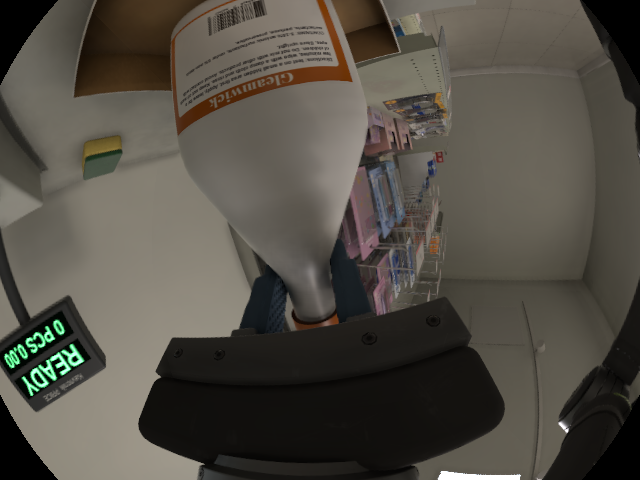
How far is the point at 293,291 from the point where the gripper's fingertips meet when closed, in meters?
0.040

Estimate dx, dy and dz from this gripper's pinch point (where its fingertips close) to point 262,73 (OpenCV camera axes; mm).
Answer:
(-16, -83, -85)

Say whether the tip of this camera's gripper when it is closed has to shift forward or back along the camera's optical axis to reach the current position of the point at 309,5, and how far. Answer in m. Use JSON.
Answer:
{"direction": "back", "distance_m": 0.094}

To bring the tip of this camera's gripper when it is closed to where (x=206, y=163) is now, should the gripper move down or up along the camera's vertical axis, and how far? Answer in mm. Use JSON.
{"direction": "up", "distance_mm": 47}

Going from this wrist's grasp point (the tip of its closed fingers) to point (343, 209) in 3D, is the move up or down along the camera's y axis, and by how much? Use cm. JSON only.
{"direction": "up", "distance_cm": 2.7}

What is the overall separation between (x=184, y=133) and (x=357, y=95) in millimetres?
85

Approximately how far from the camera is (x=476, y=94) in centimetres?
156.4

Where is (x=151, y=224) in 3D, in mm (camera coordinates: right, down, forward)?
(-381, -35, 379)

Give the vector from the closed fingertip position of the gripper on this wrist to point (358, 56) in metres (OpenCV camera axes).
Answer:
(0.047, -0.196, 0.003)

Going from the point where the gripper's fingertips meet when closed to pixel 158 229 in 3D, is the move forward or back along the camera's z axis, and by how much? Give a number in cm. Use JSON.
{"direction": "forward", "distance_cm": 24.0}

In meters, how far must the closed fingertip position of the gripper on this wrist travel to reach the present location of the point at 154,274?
0.440

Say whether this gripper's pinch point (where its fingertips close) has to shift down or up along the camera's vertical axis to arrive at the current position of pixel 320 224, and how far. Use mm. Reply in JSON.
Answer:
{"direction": "up", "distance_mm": 19}

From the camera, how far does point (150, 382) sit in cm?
32.6

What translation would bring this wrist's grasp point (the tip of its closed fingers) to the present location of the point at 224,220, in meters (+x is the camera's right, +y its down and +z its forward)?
(-0.251, -0.065, 0.388)

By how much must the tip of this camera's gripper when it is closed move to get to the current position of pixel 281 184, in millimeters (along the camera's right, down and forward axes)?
(-8, -36, -63)

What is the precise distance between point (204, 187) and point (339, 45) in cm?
9.7

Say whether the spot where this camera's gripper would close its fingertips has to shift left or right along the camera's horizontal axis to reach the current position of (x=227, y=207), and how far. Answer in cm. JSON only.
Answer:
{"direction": "left", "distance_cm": 3.7}

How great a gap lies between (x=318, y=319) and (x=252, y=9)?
0.576 feet

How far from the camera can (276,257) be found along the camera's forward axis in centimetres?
10.4

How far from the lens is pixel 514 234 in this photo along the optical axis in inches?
73.50
